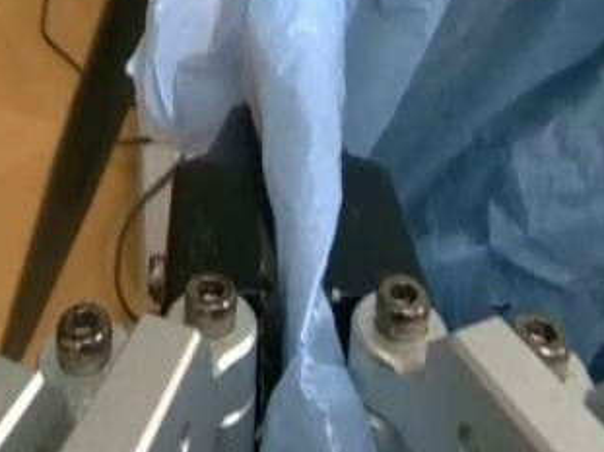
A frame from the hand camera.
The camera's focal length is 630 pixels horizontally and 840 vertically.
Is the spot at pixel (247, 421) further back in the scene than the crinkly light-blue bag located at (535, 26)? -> No.
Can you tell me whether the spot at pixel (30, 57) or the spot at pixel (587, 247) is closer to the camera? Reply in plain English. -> The spot at pixel (587, 247) is nearer.
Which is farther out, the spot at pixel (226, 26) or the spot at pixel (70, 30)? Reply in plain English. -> Farther: the spot at pixel (70, 30)
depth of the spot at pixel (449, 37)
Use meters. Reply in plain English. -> About 0.168 m from the camera.
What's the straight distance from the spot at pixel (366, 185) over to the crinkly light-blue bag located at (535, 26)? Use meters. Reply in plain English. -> About 0.082 m, straight-line.
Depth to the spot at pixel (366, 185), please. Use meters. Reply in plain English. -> 0.119 m.
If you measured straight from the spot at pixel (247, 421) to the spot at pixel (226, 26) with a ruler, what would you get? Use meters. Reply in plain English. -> ~0.061 m
